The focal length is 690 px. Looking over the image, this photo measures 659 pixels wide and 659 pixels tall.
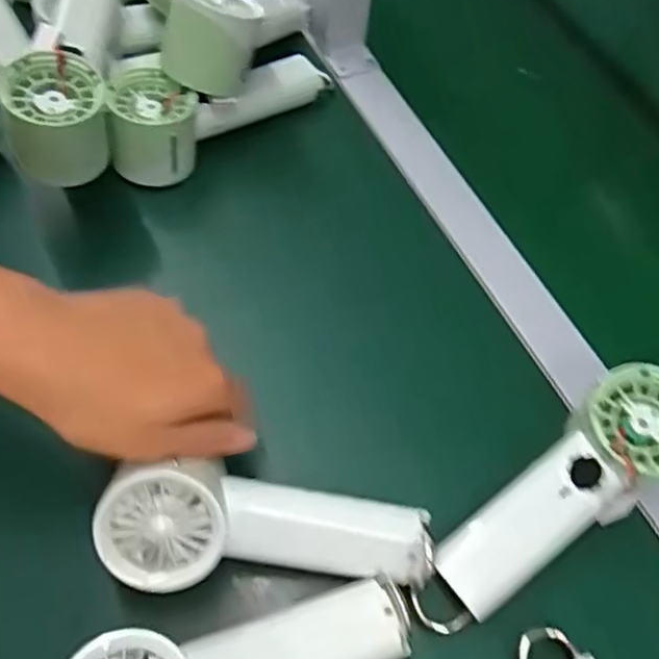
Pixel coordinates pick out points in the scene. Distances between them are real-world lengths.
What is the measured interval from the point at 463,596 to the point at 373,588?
0.164 ft

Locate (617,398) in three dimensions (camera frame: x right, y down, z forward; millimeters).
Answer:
(169, 40, 407)

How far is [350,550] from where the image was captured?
0.374 meters

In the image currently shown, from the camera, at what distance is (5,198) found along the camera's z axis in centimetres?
55.6

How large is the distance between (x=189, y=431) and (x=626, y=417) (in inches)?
9.84

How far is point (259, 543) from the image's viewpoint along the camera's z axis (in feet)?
1.207

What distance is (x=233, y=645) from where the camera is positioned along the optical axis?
34.5cm

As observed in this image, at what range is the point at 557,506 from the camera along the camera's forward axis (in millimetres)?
388

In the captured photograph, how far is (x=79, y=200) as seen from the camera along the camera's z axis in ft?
1.827

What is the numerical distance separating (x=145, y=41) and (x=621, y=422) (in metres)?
0.454

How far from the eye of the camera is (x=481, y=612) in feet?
1.227

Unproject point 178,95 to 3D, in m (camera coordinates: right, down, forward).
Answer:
(-0.111, -0.172, 0.502)

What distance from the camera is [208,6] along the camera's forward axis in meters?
0.474

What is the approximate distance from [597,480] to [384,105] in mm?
361

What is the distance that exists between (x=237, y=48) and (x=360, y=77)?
0.482 feet

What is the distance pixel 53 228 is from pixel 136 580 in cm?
33.9

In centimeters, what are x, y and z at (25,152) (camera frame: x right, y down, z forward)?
(-19.7, -11.5, 44.2)

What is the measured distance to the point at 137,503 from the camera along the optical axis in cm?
34.2
